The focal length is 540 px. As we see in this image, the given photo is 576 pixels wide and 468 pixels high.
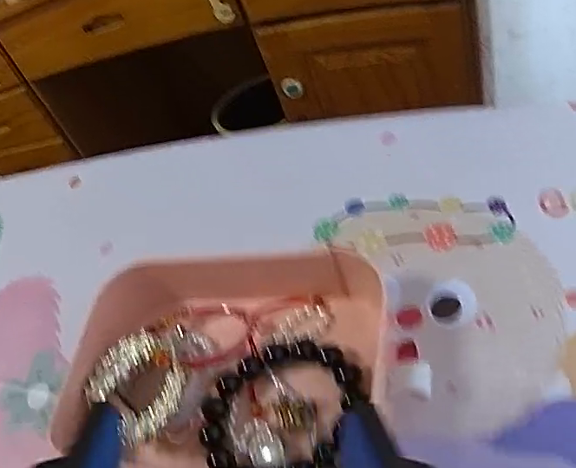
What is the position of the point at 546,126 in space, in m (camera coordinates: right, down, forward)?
(0.192, -0.081, 0.355)

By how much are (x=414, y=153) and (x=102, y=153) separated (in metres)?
0.981

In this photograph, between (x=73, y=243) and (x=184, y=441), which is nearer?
(x=184, y=441)

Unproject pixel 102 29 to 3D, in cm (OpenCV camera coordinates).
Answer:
(-31.4, -36.5, 84.1)

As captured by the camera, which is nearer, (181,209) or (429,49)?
(181,209)

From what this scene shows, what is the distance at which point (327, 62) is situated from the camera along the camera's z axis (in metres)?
0.840

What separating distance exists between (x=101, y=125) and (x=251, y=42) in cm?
50.3

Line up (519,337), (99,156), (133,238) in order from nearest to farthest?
(519,337), (133,238), (99,156)

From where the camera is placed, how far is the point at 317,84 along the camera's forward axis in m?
0.879

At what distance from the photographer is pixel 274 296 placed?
319 mm

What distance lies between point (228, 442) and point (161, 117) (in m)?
1.242

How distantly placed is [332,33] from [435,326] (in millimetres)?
628

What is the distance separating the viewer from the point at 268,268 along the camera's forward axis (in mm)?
298

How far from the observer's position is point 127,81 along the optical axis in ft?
4.093

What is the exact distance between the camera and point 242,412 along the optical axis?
0.278 metres

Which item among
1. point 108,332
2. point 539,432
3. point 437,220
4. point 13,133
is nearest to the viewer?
point 539,432

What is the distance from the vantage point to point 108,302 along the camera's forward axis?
30.9 centimetres

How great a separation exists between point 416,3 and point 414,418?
0.658 metres

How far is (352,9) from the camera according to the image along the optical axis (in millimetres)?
758

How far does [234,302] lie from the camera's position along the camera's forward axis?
32.9cm

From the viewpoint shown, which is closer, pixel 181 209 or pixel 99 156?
pixel 181 209

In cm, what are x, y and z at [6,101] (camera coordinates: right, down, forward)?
(-59.6, -29.7, 100.5)

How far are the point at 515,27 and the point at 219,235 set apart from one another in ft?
0.978
